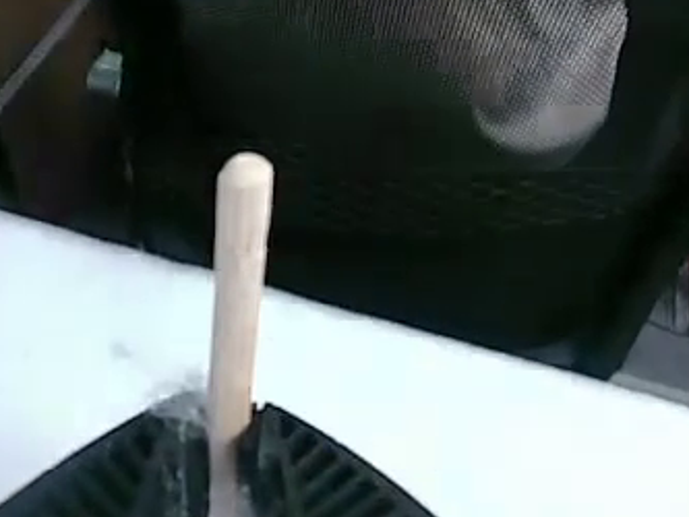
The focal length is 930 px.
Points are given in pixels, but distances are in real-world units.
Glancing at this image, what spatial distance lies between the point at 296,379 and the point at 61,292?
11.8 cm

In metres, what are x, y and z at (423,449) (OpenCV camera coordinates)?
(0.033, 0.081, 0.397)

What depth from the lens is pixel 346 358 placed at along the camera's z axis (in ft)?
1.383

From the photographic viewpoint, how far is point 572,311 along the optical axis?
2.244 feet

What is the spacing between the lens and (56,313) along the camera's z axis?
1.369 ft

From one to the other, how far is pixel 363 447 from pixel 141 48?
0.339 m

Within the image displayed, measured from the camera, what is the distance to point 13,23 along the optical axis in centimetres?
106.3

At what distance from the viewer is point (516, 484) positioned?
0.392 meters

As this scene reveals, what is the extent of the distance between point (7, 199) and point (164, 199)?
53.8 cm

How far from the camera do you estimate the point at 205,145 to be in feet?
2.125

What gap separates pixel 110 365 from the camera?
404 mm

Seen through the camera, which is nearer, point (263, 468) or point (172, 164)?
point (263, 468)

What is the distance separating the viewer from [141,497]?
111 millimetres

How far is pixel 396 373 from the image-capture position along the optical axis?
42.0 centimetres

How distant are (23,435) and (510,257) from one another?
1.218 ft

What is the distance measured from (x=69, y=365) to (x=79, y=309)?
0.031m

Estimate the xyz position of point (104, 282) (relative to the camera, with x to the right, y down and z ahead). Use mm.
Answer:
(-113, 11, 432)

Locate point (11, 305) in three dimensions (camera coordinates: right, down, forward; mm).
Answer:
(-153, 21, 417)

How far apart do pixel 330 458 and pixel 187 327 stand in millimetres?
306
